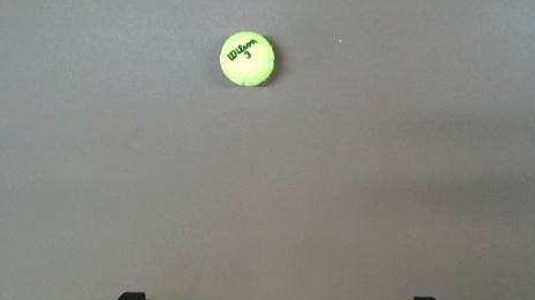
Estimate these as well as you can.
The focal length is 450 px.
Prompt: I'm about to grab the tennis ball located at (247, 58). How wide is it in centimeters? Roughly is fine.
Response: Roughly 7 cm

